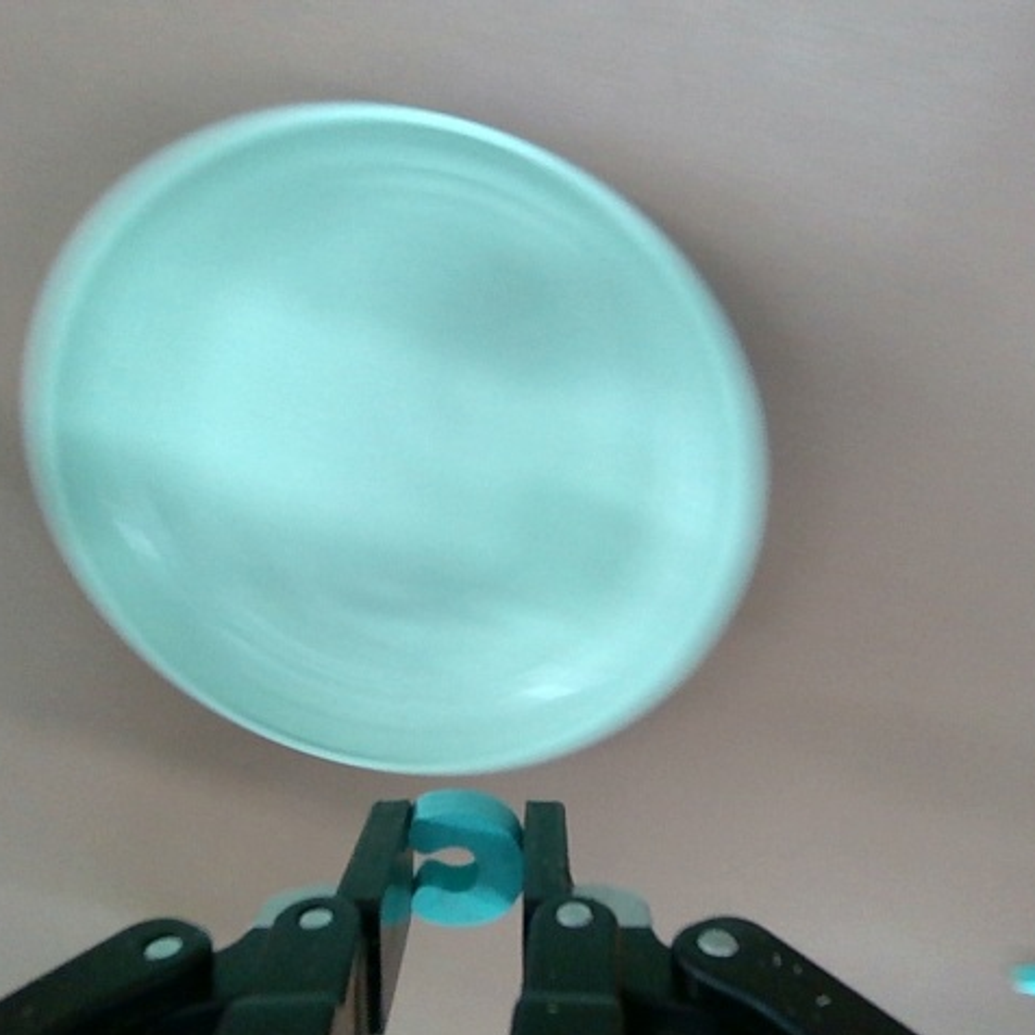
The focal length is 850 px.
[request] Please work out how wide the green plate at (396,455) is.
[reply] 21.4 cm
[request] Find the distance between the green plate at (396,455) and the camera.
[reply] 24.9 cm
